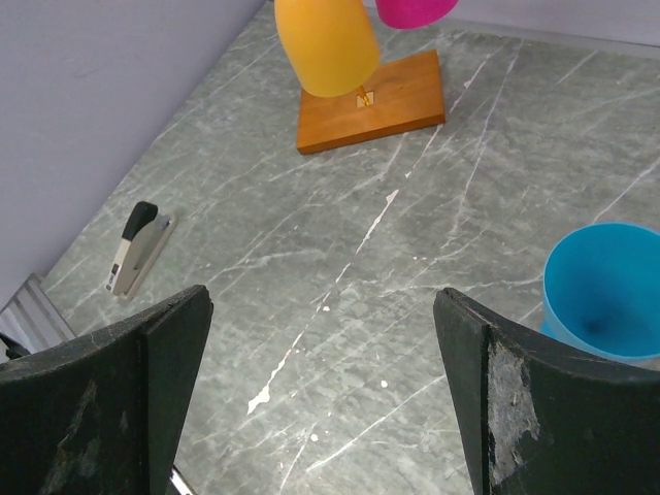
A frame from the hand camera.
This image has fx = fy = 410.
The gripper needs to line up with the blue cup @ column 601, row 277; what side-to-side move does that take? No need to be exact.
20 centimeters right
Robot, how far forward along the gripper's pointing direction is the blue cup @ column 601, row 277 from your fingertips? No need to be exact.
9 centimeters
